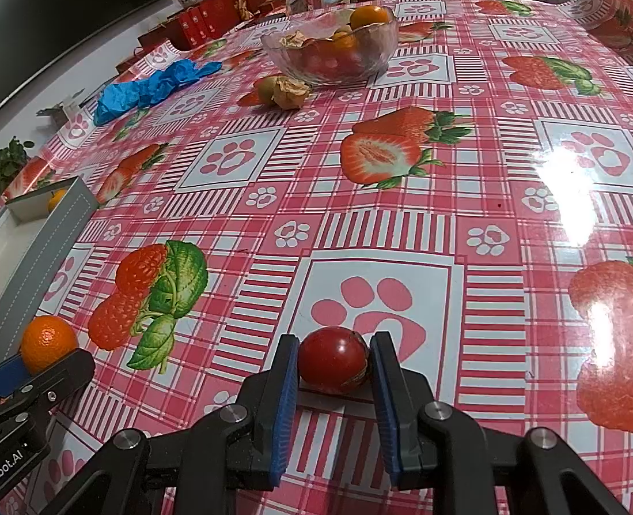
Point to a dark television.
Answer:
(48,7)

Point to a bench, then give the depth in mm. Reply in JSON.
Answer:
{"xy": [595, 105], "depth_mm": 183}

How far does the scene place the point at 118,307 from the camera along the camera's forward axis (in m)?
0.188

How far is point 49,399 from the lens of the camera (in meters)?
0.123

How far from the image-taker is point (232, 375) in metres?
0.140

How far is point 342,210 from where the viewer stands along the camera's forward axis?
0.599ft

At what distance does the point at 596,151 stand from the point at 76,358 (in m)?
0.317

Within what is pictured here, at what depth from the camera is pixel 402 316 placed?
135 millimetres

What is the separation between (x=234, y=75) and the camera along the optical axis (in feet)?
1.287

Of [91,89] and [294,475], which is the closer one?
[294,475]

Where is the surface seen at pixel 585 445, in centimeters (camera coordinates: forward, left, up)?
(8.1, -9.0, -6.4)

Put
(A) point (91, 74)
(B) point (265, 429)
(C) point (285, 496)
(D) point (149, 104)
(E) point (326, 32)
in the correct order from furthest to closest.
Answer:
(A) point (91, 74), (D) point (149, 104), (E) point (326, 32), (C) point (285, 496), (B) point (265, 429)

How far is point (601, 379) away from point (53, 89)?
92.65 inches

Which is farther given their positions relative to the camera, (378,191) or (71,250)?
(71,250)

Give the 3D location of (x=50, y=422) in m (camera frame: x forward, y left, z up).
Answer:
(0.147, 0.157, -0.096)

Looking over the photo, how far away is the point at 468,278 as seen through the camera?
13.7cm

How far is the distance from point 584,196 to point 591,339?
0.268 ft

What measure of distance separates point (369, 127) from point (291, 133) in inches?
2.30

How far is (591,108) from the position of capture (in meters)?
0.183
